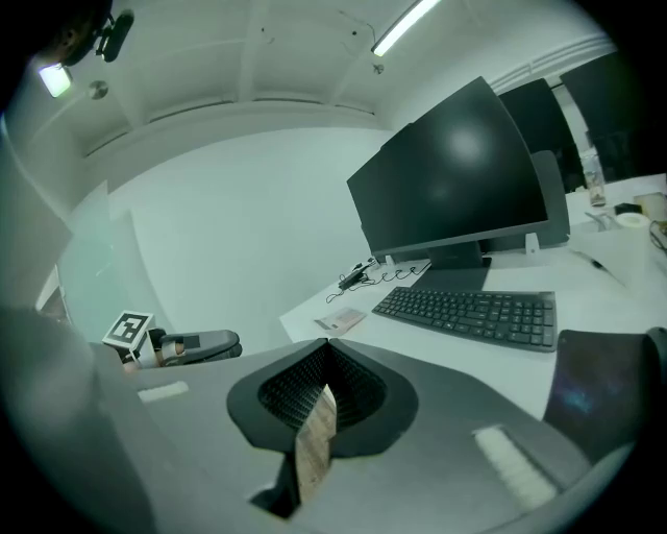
### How far from the camera would you say the surface at (x=339, y=266) is in cm? Round it.
154 cm.

### Estimate how far the surface at (x=339, y=221) lies from the calculator near (x=342, y=320) in the physical scene. I need it in cm. Round it.
131 cm.

### Compute the norm of the vector from the surface at (x=233, y=185) to the surface at (x=470, y=198). I need it in cm. Round it.
162 cm.

### Which one's nearer, the surface at (x=449, y=222) or the surface at (x=305, y=356)?
The surface at (x=305, y=356).

